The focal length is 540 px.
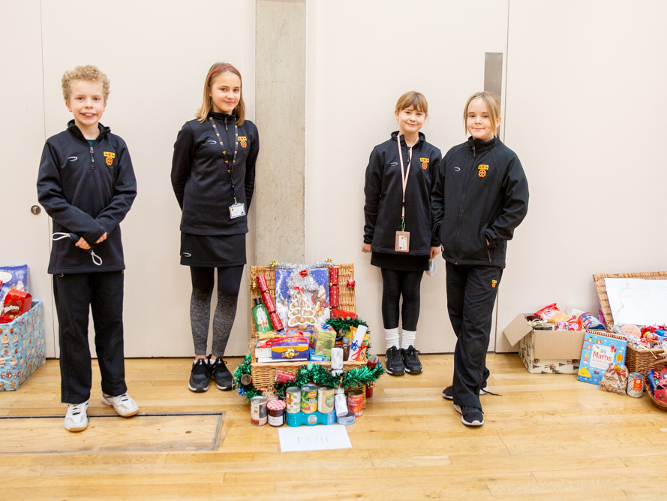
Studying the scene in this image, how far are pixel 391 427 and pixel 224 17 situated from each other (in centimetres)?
232

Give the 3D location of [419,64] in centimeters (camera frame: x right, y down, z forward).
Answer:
(50, -108, 315)

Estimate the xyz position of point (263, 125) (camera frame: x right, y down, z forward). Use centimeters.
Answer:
(-39, -70, 302)

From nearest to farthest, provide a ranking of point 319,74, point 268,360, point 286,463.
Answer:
point 286,463
point 268,360
point 319,74

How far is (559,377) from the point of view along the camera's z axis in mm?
3070

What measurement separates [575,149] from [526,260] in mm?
738

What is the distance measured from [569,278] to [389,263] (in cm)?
123

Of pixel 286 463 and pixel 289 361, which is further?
pixel 289 361

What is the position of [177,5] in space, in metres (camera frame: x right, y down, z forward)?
(-0.86, -1.35, 2.95)

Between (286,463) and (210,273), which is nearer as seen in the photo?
(286,463)

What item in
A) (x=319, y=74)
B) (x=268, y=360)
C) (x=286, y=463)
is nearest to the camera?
(x=286, y=463)

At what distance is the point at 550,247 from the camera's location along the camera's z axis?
3374 millimetres

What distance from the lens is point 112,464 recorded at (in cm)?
209

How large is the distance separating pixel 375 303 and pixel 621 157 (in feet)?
5.81

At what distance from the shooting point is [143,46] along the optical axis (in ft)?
9.71

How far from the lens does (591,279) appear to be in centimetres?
344

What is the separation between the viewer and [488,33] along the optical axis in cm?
316

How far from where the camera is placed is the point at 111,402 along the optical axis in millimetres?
2544

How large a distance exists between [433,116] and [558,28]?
35.6 inches

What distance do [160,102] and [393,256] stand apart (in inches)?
61.6

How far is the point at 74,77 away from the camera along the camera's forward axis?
2.23 metres

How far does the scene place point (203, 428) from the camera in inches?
94.3

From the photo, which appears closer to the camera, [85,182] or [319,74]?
[85,182]
